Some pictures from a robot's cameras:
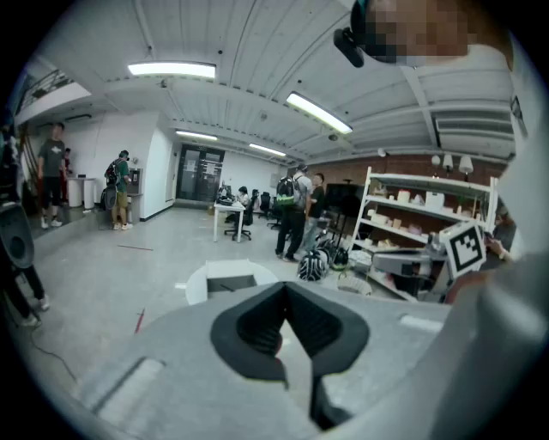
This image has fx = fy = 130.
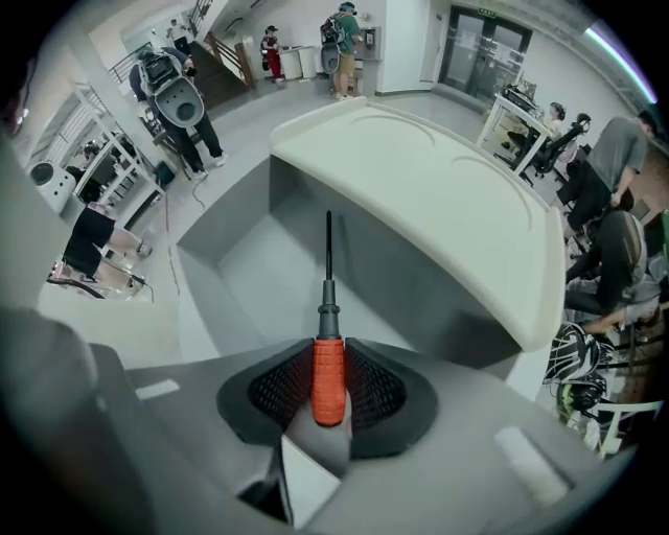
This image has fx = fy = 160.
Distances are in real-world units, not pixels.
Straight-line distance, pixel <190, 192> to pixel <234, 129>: 1.52 metres.
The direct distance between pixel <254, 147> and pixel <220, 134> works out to 1.25 metres.
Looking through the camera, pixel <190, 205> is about 1.30 metres away.
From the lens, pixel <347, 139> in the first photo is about 2.97 metres away.
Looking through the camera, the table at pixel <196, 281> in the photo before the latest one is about 0.61 metres away.
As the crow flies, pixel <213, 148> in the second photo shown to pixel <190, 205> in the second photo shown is 0.70 metres.
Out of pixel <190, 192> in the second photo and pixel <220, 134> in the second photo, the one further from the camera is pixel <220, 134> in the second photo.
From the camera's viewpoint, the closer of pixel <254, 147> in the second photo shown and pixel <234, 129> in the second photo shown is pixel <254, 147> in the second photo shown.
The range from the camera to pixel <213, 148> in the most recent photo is 1.31 metres.
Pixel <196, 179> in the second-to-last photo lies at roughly 4.93 metres from the camera.
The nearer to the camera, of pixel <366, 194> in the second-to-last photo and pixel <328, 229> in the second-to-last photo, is pixel <366, 194> in the second-to-last photo.
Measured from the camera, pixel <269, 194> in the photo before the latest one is 6.04 metres away.
